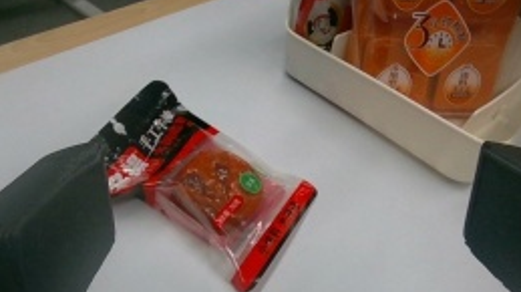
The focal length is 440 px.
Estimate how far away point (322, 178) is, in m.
0.345
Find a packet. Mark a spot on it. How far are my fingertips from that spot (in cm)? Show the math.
Where the fingertips would meet: at (280, 166), depth: about 10.8 cm
Packet: at (178, 164), depth: about 29.7 cm
Forward = object depth - fingertip depth = 29.7 - 10.8 = 18.9 cm
Right of the fingertips: about -6.1 cm
Down from the fingertips: about -1.0 cm
Straight-line distance = sqrt(forward^2 + right^2 + down^2) = sqrt(18.9^2 + (-6.1)^2 + (-1.0)^2) = 19.9 cm
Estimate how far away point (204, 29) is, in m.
0.485
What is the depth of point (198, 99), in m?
0.395
